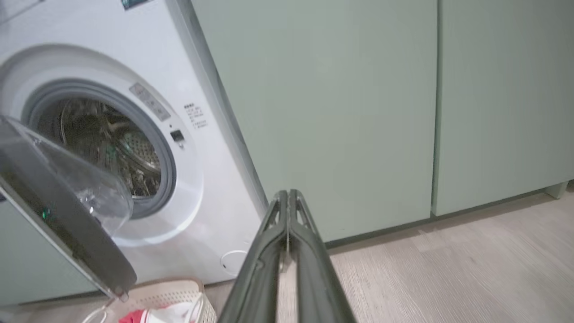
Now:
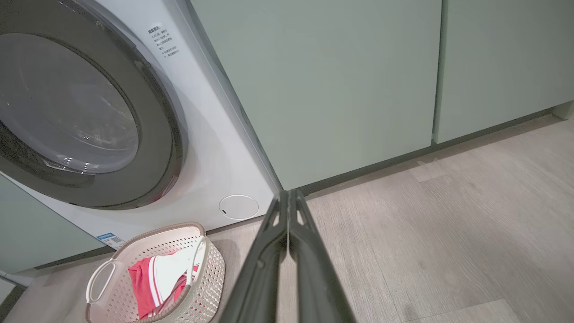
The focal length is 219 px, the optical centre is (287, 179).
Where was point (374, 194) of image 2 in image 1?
[375, 260]
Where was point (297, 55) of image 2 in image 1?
[308, 134]
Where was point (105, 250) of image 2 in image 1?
[95, 294]
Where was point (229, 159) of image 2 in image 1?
[237, 217]
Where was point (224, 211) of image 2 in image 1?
[224, 266]
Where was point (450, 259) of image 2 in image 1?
out of view
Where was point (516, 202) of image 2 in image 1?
[516, 281]
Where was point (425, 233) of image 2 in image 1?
[427, 308]
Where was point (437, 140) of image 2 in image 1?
[436, 212]
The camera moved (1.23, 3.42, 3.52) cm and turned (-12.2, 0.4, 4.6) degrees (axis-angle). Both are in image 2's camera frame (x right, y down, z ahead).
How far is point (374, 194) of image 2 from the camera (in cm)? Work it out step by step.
Match in image 1: (375, 260)
Lens distortion: small
With the camera's turn undone = (375, 260) rotated by (12.2, -0.4, -4.6) degrees = (373, 203)
Disparity in y = 203 - 194 = 9 px, too small to triangulate
Depth: about 65.5 cm
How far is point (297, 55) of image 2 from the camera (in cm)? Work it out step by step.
Match in image 1: (308, 134)
Lens distortion: small
With the camera's turn undone = (308, 134) rotated by (12.2, -0.4, -4.6) degrees = (302, 81)
Disparity in y = 81 - 55 = 26 px
Pixels from centre = 81 - 179 = -98 px
Depth = (focal length * move down - pixels from centre * move ahead) / disparity = (219 * 3.42 - (-98) * 3.52) / 26 = (748.98 - (-344.96)) / 26 = 1093.94 / 26 = 42.1 cm
